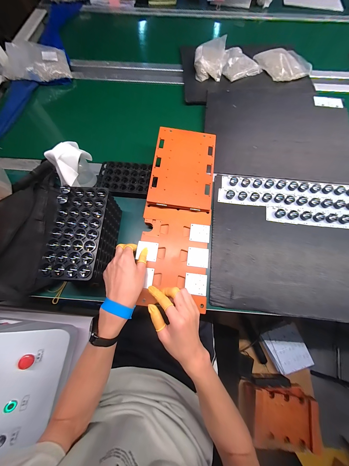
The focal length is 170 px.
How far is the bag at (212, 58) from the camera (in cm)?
63.2
